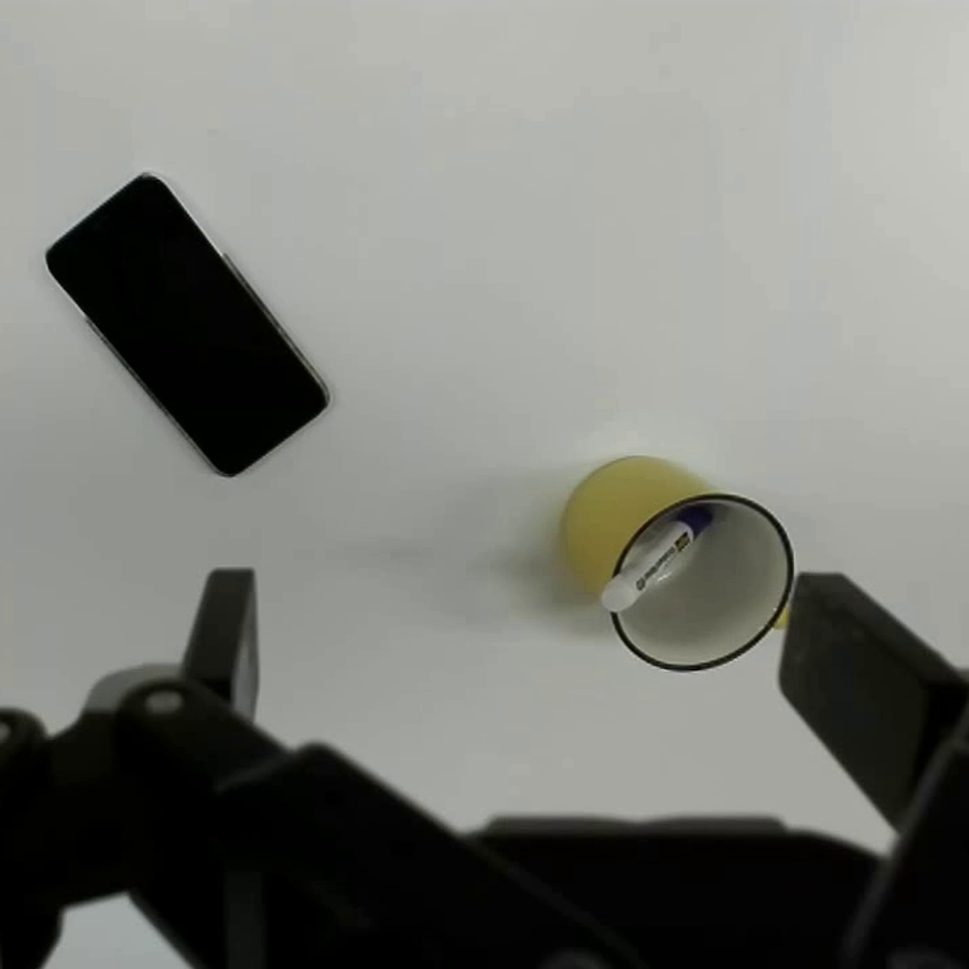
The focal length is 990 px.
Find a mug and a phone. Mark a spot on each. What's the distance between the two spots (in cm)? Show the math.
Mug: at (704, 614), depth ≈ 53.0 cm
Phone: at (171, 307), depth ≈ 49.0 cm
Difference across the image ≈ 32.0 cm
Depth difference = 53.0 - 49.0 = 4.0 cm
Total distance = √(difference across the image² + depth difference²) = √(32.0² + 4.0²) = 32.2 cm
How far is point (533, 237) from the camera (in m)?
0.508
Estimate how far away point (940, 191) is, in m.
0.529
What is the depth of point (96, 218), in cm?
47.2
